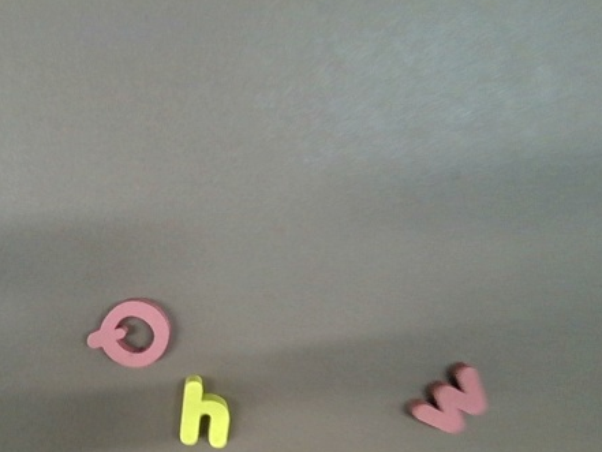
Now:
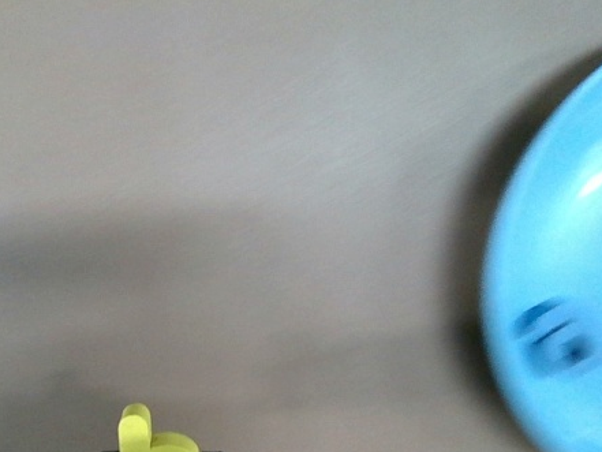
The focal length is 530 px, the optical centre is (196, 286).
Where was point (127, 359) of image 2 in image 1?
out of view
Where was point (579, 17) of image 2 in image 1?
out of view
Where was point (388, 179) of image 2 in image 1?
out of view
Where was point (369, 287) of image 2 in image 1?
out of view
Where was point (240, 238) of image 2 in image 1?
out of view
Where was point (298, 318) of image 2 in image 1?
out of view
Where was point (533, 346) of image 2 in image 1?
out of view
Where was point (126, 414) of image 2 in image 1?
moved
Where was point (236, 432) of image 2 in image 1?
out of view
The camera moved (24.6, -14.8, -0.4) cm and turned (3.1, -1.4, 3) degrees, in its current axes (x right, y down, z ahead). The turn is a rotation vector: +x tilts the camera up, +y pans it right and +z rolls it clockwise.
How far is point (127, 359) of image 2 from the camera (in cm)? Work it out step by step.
Same point in image 1: out of view, so can't triangulate
Depth by eye ~ 23.2 cm
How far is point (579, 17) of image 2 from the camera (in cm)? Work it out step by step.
Same point in image 1: out of view, so can't triangulate
Depth by eye ~ 20.7 cm
